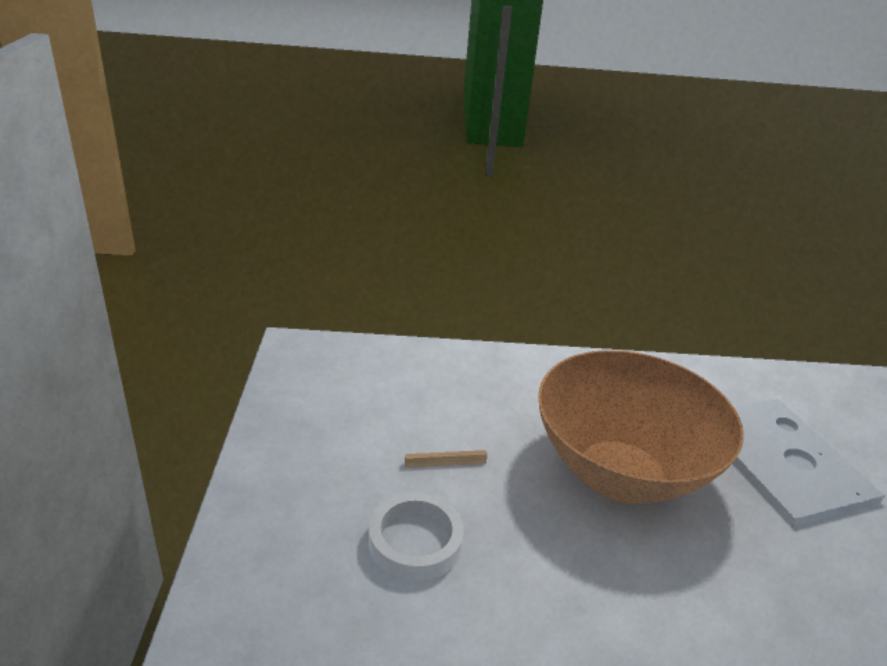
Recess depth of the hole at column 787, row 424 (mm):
10 millimetres
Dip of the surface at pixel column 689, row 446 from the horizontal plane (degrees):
52 degrees
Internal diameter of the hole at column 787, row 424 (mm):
28 millimetres
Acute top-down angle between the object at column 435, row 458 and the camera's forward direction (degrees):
79 degrees
